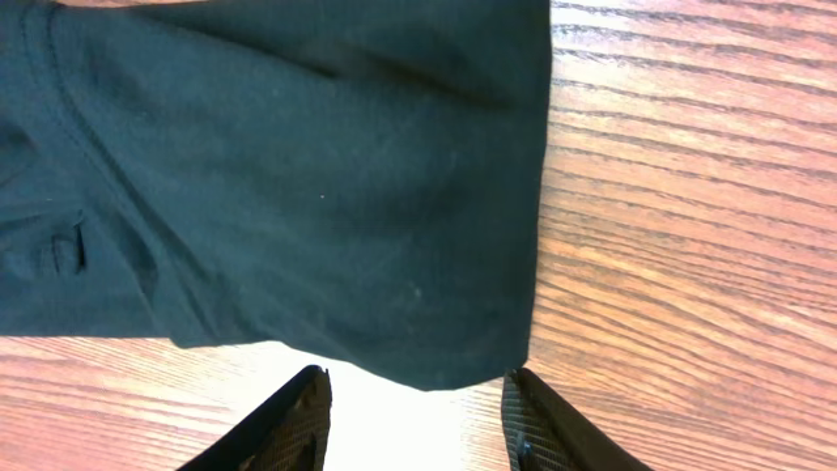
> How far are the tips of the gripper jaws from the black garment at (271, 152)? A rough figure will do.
132 millimetres
